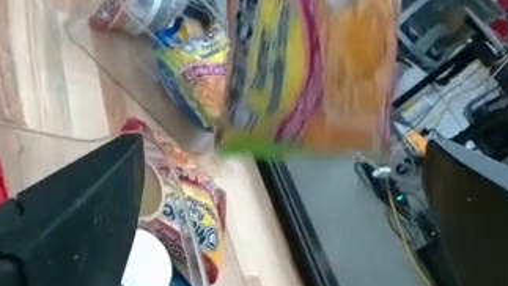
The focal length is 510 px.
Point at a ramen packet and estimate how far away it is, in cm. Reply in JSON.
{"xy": [310, 22], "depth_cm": 29.1}
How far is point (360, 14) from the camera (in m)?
0.28
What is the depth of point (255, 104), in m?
0.30
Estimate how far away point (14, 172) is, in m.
0.43
